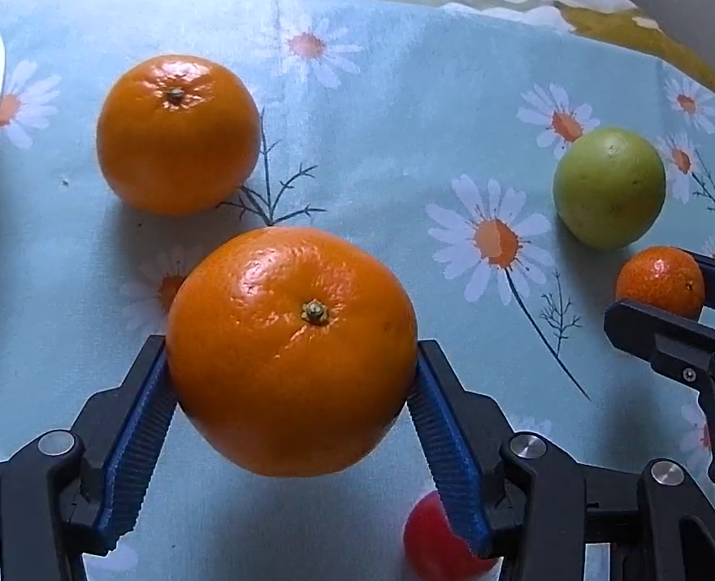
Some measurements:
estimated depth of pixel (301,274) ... 101mm.
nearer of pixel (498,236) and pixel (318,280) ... Pixel (318,280).
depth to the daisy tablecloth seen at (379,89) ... 225mm.
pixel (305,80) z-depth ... 216mm.
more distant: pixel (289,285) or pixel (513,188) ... Pixel (513,188).
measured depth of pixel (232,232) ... 179mm.
